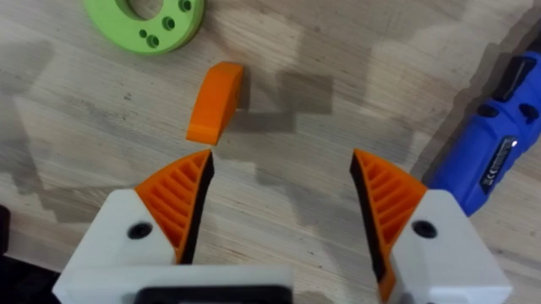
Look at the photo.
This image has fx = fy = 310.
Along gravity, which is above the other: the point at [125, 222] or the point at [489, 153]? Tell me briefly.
The point at [125, 222] is higher.
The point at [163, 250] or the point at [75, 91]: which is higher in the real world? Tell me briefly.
It's the point at [163, 250].
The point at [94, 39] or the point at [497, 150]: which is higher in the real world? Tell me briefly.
It's the point at [497, 150].
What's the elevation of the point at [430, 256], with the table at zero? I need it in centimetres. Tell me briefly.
Its height is 20.2 cm.
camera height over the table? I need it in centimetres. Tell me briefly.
It's 27.1 cm up.
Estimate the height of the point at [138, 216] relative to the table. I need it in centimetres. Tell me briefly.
Its height is 19.2 cm.
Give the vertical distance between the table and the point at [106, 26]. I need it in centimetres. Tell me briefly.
It's 1.9 cm up.
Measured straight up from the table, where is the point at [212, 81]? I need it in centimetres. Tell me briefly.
Its height is 5.7 cm.
